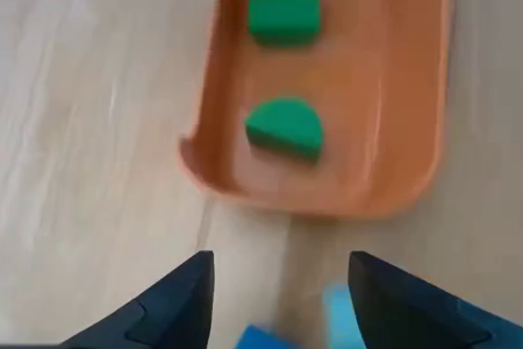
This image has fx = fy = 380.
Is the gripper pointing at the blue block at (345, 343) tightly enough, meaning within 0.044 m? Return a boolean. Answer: False
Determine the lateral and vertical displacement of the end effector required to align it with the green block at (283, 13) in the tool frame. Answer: Right 0.011 m and up 0.085 m.
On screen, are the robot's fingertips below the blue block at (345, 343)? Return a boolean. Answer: False.
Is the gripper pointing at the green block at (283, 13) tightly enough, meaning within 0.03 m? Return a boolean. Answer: False
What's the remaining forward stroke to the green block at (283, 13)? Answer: 0.129 m.
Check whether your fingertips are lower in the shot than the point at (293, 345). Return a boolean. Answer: False.
